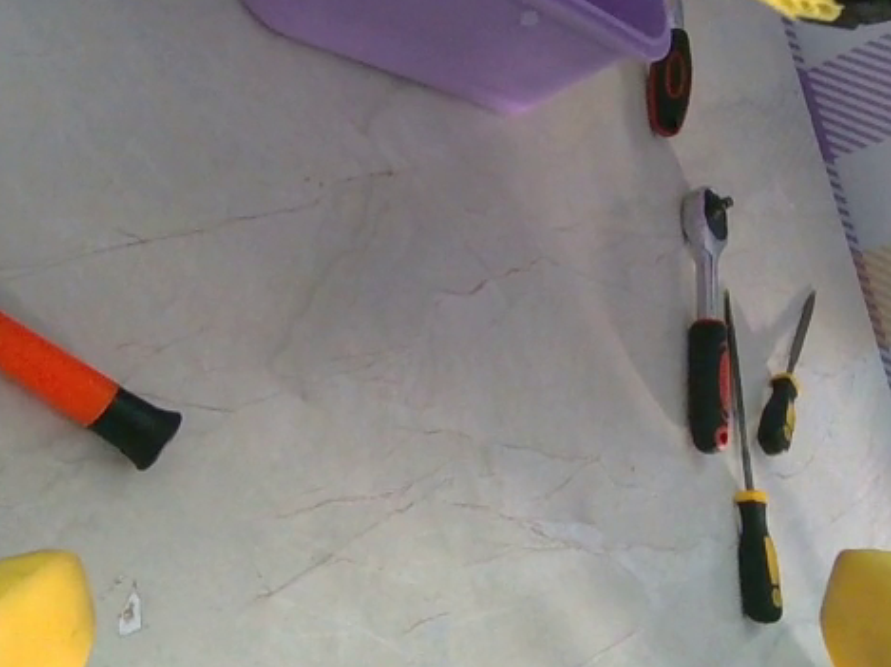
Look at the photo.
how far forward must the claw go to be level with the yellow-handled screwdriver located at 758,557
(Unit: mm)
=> 200mm
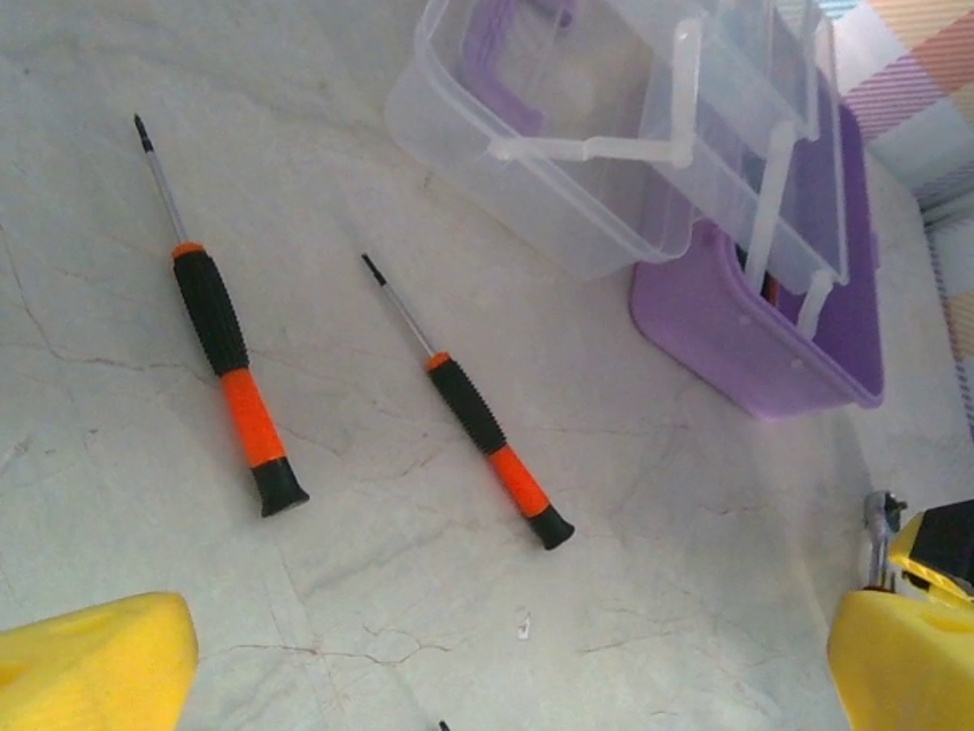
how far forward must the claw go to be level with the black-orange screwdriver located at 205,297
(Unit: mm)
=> 131mm
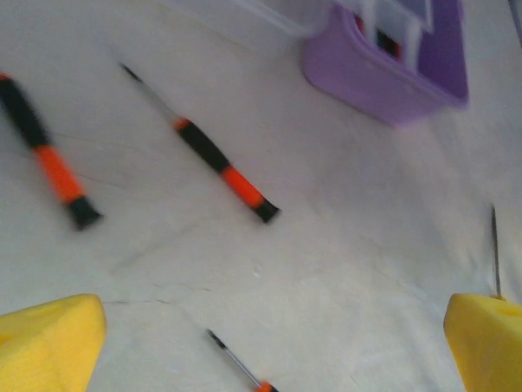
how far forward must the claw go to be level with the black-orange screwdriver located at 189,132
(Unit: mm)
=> 153mm
